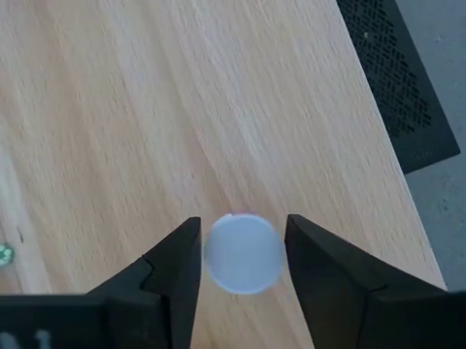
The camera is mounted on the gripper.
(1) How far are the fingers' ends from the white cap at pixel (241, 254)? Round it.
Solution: around 0.02 metres
